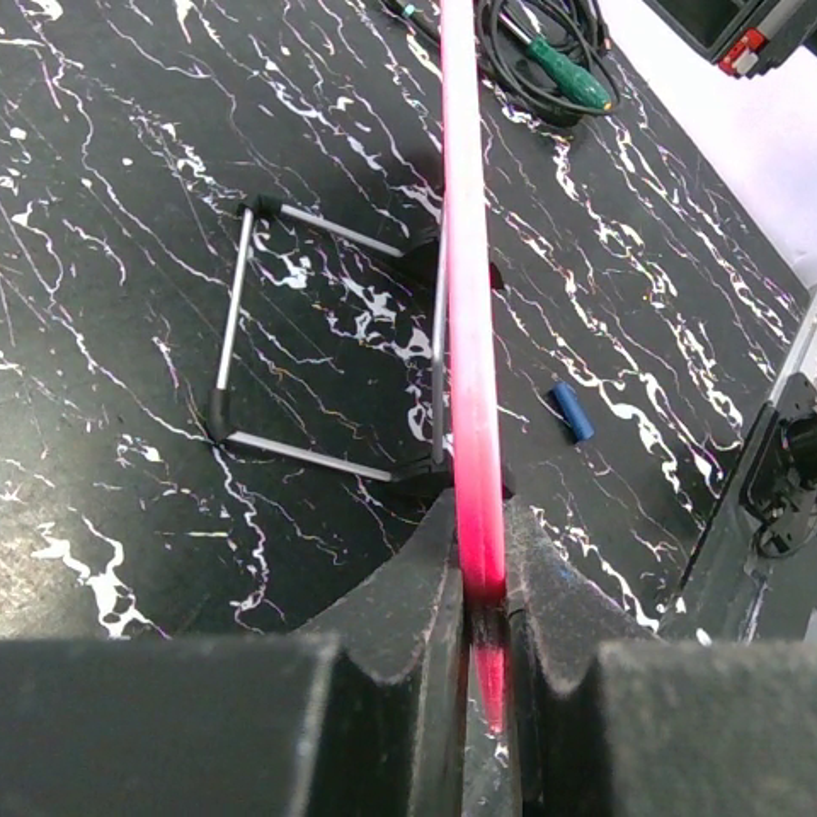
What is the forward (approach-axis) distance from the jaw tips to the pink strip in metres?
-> 0.007m.
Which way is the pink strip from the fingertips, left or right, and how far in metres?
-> Left 0.002m.
